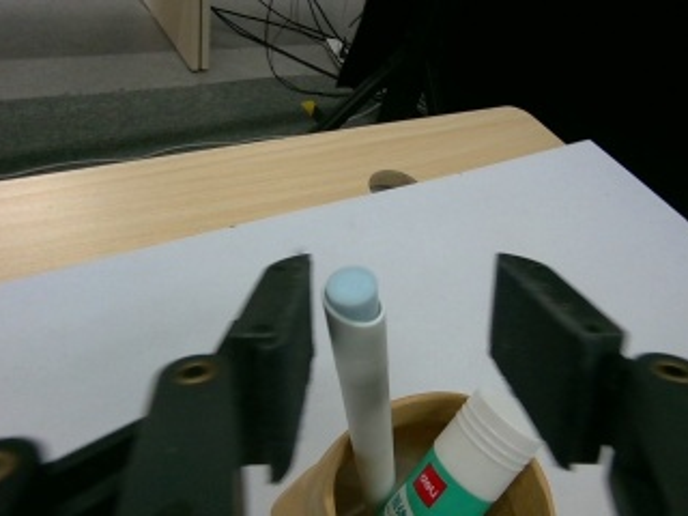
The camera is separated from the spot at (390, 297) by 290 mm.
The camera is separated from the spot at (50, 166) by 1194 mm.
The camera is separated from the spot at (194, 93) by 1515 mm.
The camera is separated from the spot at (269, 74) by 1698 mm.
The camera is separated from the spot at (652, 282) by 355 mm.
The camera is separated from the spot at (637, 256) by 370 mm.
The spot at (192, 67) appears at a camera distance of 1602 mm.
